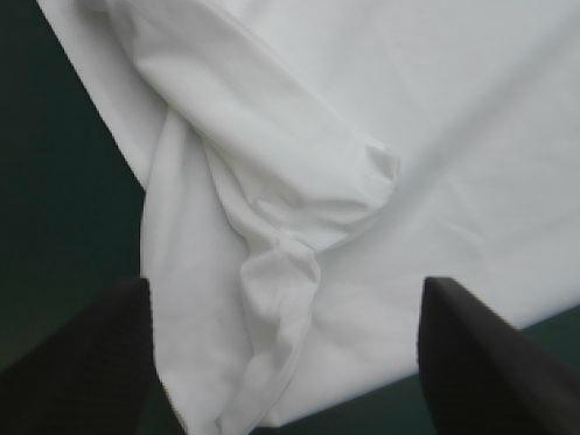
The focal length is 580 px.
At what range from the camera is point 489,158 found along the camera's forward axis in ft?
0.936

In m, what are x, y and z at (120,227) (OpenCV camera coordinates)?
(-0.081, 0.005, 0.277)

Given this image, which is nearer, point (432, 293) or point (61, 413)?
point (61, 413)

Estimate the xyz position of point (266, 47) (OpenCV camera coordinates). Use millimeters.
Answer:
(-12, -87, 287)

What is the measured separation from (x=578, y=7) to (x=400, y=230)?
149 millimetres

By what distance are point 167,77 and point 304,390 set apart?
163mm

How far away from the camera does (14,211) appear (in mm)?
277

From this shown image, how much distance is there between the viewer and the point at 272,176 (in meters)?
0.263

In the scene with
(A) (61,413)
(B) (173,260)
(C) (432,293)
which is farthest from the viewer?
(B) (173,260)

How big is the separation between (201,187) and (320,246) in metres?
0.068

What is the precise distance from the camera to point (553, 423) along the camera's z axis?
7.1 centimetres

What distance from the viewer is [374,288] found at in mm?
277

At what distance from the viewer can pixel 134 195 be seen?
0.279m

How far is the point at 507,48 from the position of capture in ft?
0.953

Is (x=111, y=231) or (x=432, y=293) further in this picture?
(x=111, y=231)

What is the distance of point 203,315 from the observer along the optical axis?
27.1 cm

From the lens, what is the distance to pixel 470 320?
98 mm

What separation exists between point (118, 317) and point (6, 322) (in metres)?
0.204

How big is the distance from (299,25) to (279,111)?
47mm

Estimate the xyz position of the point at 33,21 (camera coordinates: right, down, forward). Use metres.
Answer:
(-0.129, -0.099, 0.285)

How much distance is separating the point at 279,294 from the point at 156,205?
2.92 inches

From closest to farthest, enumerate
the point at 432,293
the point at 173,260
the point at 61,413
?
the point at 61,413, the point at 432,293, the point at 173,260
